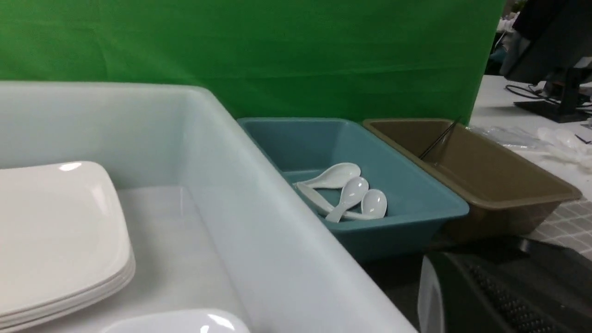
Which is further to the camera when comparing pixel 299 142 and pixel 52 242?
pixel 299 142

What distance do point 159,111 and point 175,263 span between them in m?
0.21

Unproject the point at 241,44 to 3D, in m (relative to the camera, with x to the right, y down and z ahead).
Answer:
(-0.082, -0.185, 0.609)

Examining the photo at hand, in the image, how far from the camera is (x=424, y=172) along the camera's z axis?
59.8 centimetres

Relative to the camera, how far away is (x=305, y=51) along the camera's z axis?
0.66 metres

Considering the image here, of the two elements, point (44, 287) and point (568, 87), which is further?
point (568, 87)

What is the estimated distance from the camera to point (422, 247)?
1.803 ft

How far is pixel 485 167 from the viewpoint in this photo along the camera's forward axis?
2.524ft

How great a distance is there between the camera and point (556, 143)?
113.7cm

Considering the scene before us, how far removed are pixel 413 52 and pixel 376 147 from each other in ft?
0.68

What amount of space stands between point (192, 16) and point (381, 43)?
0.32 m

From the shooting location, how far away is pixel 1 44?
487 mm

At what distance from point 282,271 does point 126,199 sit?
1.011ft

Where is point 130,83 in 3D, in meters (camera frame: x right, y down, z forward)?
(-0.222, -0.118, 0.559)

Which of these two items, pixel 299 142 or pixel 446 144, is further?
pixel 446 144

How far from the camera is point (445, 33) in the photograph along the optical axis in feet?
2.50

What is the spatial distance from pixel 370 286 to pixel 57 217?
37.3 cm

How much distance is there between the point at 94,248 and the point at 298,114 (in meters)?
0.39

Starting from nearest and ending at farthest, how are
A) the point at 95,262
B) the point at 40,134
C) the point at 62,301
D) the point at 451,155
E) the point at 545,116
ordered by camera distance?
1. the point at 62,301
2. the point at 95,262
3. the point at 40,134
4. the point at 451,155
5. the point at 545,116

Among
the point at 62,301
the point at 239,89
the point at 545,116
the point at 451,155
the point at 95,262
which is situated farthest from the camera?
the point at 545,116

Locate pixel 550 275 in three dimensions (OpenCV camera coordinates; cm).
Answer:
(34.7, 14.3, 57.5)

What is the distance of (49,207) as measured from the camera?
48.2cm

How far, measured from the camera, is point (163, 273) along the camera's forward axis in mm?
453
